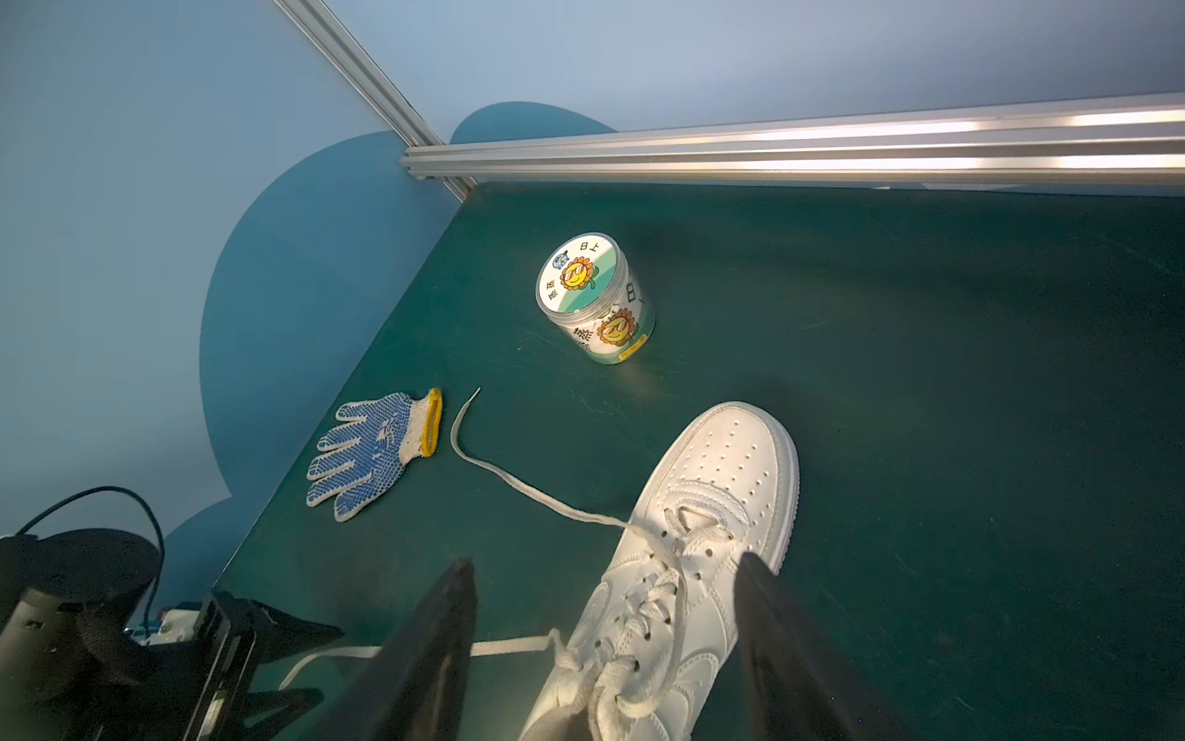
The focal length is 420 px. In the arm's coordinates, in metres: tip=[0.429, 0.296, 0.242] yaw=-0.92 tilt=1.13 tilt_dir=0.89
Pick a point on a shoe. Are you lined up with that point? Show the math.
Shoe: at (693, 578)
Spot straight below the gripper: (753, 617)
Gap right in the picture ≈ -0.015 m
Gap up in the picture ≈ 0.014 m
Picture right, in the arm's axes = (cos(yaw), sin(yaw)) = (cos(-0.92), sin(-0.92)) = (0.606, -0.796)
Picture up, in the arm's axes = (-sin(yaw), cos(yaw)) = (0.796, 0.606)
Move = gap right × picture right + gap up × picture up = -0.015 × (0.606, -0.796) + 0.014 × (0.796, 0.606) = (0.002, 0.020) m
Target = tip + move = (0.429, 0.296) + (0.002, 0.020) = (0.431, 0.316) m
Distance to move = √(0.002² + 0.020²) = 0.02010 m
Lined up (within 0.02 m)? 0.02010 ≥ 0.02, so no
